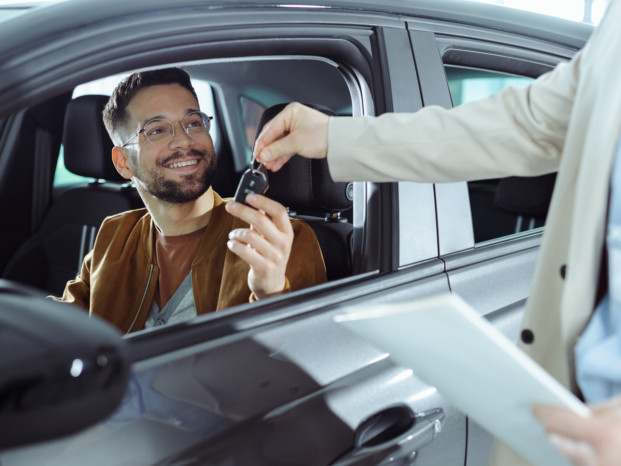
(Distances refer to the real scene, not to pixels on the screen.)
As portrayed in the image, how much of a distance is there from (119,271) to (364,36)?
3.50 feet

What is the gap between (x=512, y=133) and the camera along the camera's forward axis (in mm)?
1083

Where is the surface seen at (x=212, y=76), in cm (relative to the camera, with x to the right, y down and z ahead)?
(-62, -99, 359)

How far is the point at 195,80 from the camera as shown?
3629mm

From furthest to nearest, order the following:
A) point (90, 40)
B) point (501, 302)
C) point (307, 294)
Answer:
1. point (501, 302)
2. point (307, 294)
3. point (90, 40)

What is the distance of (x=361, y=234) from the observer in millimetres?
1459

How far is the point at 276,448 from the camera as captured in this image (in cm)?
100

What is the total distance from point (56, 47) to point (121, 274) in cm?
105

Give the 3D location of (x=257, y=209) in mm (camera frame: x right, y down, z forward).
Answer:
(-122, -54, 1304)

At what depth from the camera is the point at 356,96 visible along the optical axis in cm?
147

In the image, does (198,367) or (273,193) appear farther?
(273,193)

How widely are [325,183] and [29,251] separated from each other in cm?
188

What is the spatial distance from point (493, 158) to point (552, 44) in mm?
951

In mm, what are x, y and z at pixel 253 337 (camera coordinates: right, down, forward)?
(-104, 191, 1043)

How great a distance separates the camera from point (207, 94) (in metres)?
3.70

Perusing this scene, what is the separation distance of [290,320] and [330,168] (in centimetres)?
33

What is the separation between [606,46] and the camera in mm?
904

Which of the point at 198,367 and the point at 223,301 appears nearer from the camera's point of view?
the point at 198,367

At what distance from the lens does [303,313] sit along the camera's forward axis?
1.14 metres

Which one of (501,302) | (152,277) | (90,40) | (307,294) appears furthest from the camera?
(152,277)

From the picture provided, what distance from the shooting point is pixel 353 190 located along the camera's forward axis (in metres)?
1.52

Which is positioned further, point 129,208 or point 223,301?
point 129,208

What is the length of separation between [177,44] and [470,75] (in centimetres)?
387
